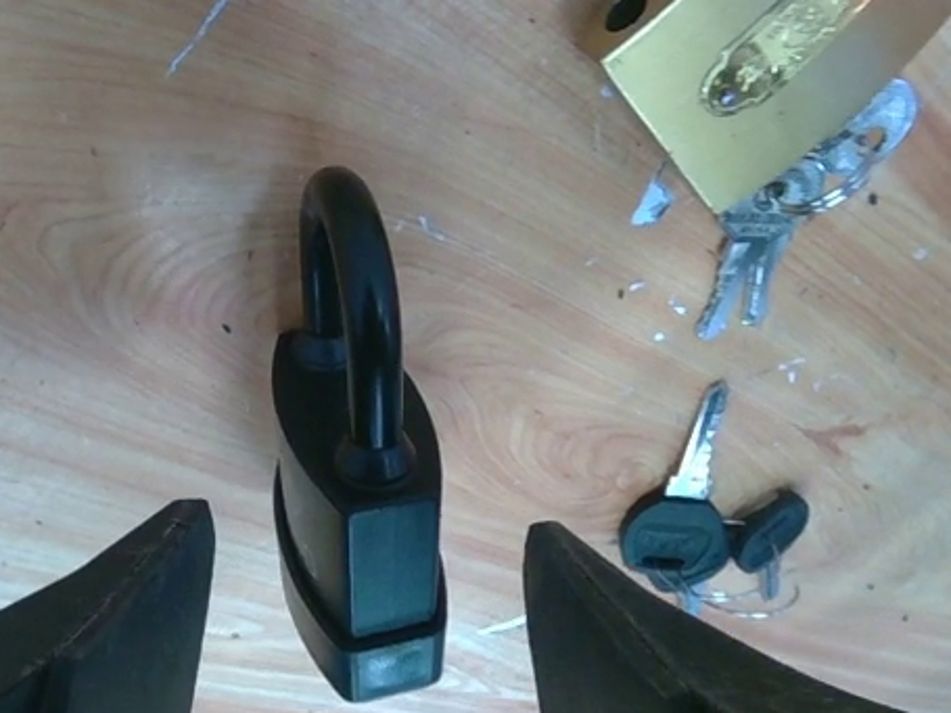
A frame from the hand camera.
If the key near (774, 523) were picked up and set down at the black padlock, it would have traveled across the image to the left.
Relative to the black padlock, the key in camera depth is farther.
